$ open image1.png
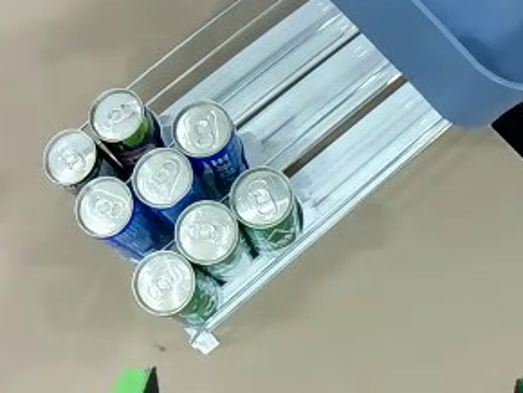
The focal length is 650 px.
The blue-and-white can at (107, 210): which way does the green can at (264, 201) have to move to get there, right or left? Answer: Left
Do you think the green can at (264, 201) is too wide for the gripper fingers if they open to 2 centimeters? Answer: Yes
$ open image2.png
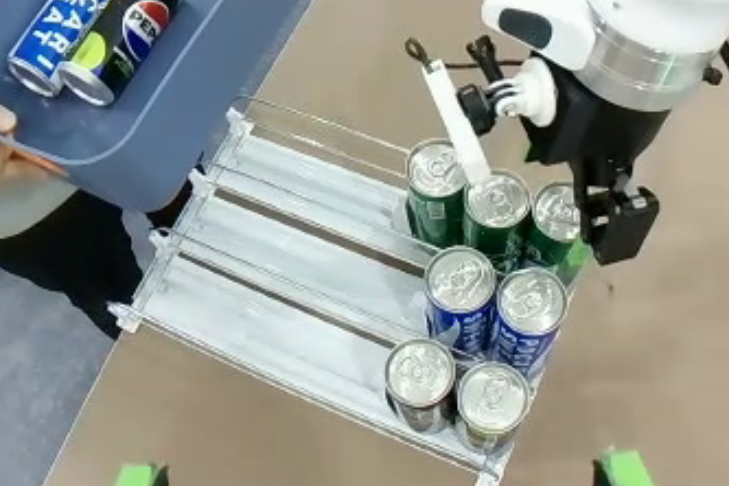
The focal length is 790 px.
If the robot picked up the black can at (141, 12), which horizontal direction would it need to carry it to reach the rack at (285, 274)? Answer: Right
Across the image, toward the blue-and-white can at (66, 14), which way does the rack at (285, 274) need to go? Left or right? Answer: Left
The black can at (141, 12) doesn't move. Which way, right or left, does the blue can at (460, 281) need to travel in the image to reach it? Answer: Left
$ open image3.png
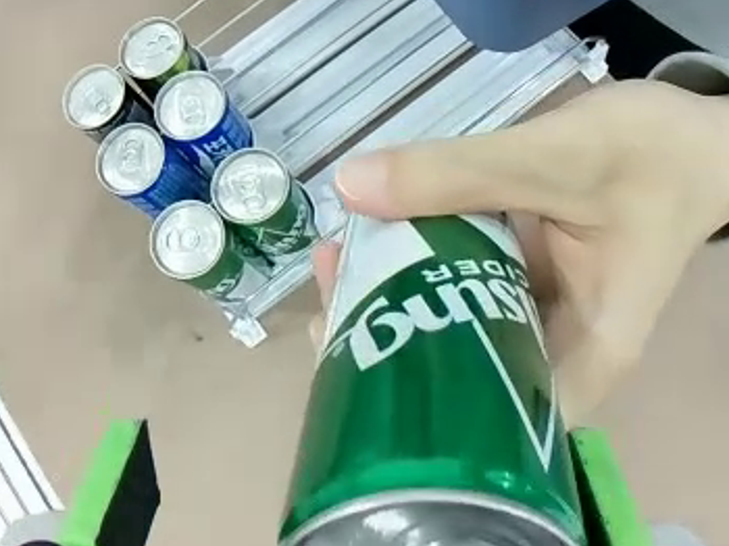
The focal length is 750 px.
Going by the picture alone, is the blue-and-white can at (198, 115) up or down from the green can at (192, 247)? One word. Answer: Up
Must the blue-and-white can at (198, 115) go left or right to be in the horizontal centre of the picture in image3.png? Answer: Right
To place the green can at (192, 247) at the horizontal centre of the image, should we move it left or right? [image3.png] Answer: Right
